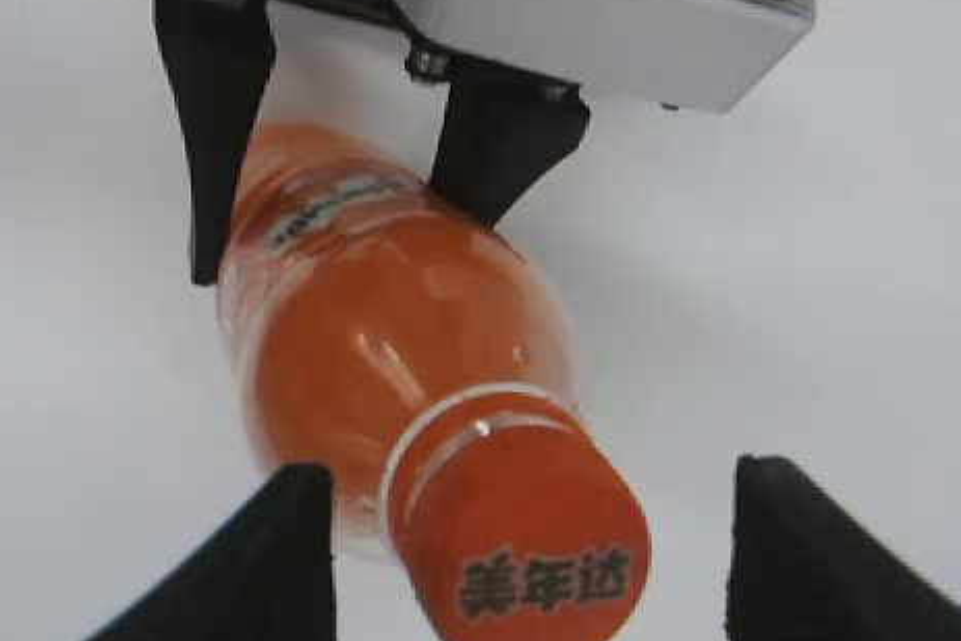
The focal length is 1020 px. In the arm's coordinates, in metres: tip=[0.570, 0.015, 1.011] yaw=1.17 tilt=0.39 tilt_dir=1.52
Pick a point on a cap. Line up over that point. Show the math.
Cap: pixel (532, 554)
Spot straight below the gripper: (540, 542)
Error right in the image ≈ -0.001 m
Error up in the image ≈ -0.002 m
Image right, in the arm's axes = (cos(yaw), sin(yaw)) = (cos(1.17), sin(1.17)) = (0.390, 0.921)
Image up, in the arm's axes = (-sin(yaw), cos(yaw)) = (-0.921, 0.390)
Move = error right × image right + error up × image up = -0.001 × (0.390, 0.921) + (-0.002) × (-0.921, 0.390) = (0.001, -0.002) m
Goal = tip + move = (0.570, 0.015) + (0.001, -0.002) = (0.571, 0.013) m
Distance to move = √(0.001² + (-0.002)²) = 0.002 m
Lined up already (within 0.02 m)? 0.002 < 0.02, so yes
